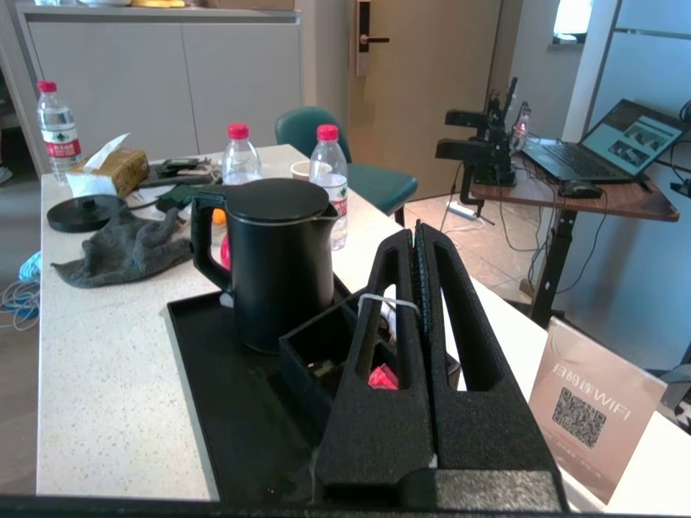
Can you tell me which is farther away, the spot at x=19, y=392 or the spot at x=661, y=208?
spot at x=19, y=392

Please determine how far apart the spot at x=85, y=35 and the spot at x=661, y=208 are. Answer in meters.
1.99

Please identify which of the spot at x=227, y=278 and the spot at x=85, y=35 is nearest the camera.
spot at x=227, y=278

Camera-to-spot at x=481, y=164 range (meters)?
1.22

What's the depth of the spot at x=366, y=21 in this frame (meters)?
2.17

